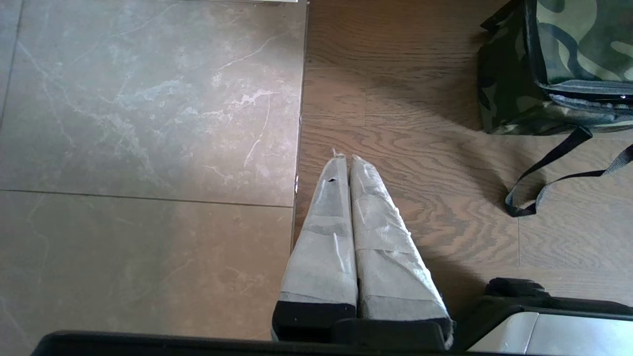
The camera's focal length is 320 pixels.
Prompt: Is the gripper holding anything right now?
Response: No, nothing

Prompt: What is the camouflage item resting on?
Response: The camouflage bag is resting on the brown wood-look floor.

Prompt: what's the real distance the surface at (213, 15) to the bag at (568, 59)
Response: Approximately 65.0 cm.

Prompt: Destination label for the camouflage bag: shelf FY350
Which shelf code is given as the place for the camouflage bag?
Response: FY350

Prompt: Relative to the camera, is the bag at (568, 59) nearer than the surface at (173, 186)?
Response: Yes.

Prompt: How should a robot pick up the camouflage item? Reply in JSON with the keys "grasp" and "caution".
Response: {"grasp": "close the fingers around the dark strap and lift slowly", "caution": "the contents are unknown, so keep it upright and avoid snagging the loose strap"}

